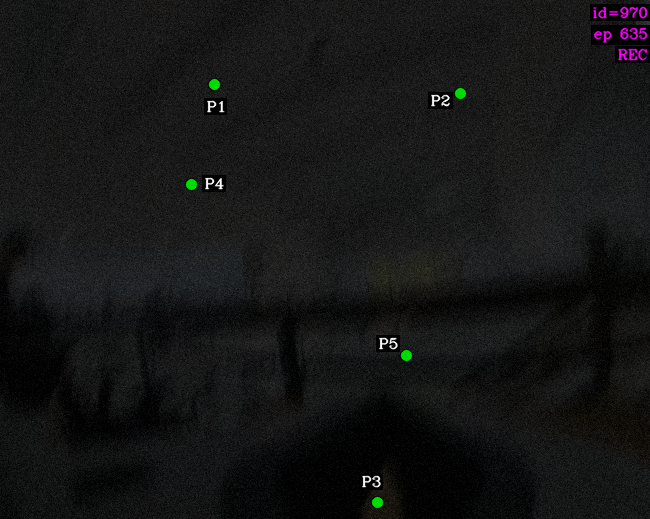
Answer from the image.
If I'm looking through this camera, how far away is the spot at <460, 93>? roughly 3.46 m
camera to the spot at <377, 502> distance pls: roughly 0.30 m
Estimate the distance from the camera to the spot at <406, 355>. roughly 2.32 m
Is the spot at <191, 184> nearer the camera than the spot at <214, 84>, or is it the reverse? the spot at <214, 84>
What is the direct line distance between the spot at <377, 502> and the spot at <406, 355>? roughly 2.21 m
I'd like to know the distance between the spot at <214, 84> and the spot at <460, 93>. roughly 3.80 m
